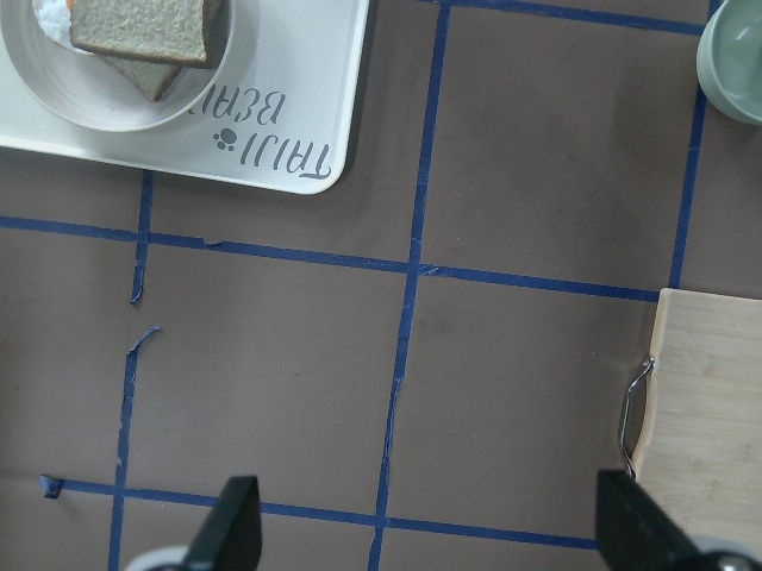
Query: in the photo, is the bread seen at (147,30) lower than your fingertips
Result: No.
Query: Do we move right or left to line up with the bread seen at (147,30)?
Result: Confirmed: left.
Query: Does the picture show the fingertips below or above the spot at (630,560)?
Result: The fingertips appear above the spot at (630,560) in the picture.
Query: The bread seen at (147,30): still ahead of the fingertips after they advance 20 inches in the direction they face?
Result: no
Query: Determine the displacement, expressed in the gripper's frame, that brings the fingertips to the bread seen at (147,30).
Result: Go 8.0 inches left, 9.1 inches up and 12.2 inches forward.
